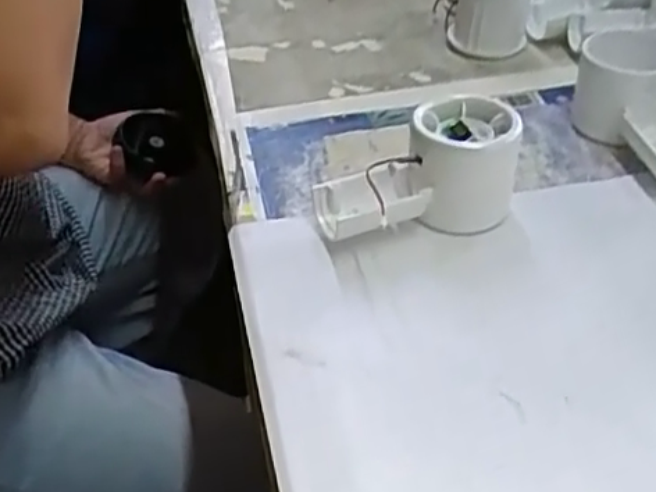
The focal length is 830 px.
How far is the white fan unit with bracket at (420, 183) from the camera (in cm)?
44.9
